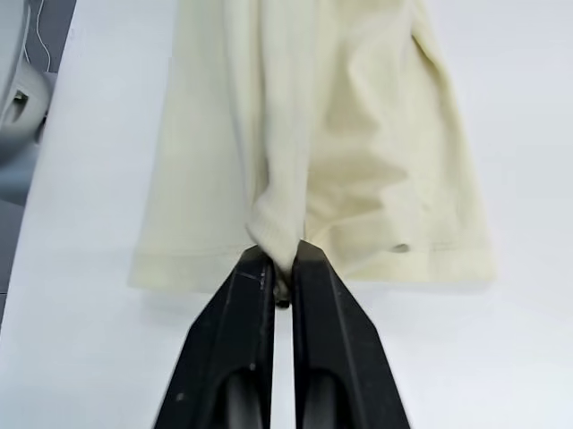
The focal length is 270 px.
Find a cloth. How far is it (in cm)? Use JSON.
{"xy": [380, 205], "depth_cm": 12.4}
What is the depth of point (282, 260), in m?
0.07
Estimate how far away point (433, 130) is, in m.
0.14
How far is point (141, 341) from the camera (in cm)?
15.2
